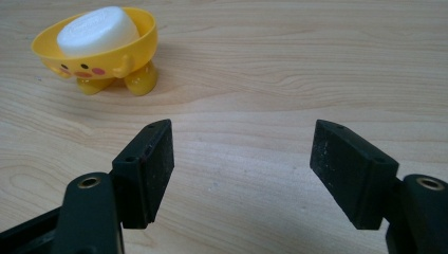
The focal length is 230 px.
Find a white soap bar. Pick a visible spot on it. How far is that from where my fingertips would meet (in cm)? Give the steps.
Where the fingertips would meet: pixel (241, 140), depth ≈ 11.2 cm
White soap bar: pixel (101, 31), depth ≈ 18.4 cm
Ahead = object depth − fingertip depth = 18.4 − 11.2 = 7.2 cm
Right of the fingertips ≈ -10.7 cm
Down from the fingertips ≈ -8.4 cm
Straight-line distance = √(ahead² + right² + down²) = √(7.2² + (-10.7)² + (-8.4)²) = 15.4 cm
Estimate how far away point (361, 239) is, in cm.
12.6
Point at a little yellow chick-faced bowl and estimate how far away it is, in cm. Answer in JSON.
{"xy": [124, 61], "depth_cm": 18.8}
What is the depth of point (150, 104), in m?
0.22
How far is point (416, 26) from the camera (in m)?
0.21
